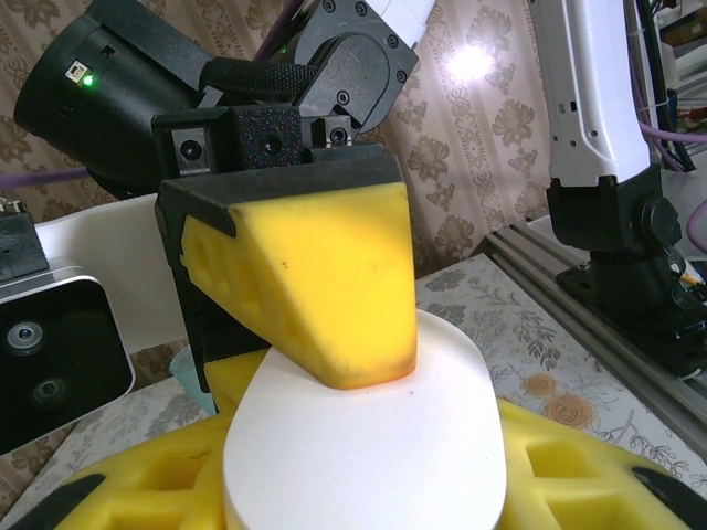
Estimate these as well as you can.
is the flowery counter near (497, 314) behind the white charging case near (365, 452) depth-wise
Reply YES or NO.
YES
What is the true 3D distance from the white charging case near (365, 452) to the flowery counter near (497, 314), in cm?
approx. 48.1 centimetres
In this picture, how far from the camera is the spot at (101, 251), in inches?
approx. 5.2 inches
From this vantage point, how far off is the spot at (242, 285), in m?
approx. 0.082 metres
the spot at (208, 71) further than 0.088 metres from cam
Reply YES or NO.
YES
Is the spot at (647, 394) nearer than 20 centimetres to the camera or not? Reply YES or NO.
NO
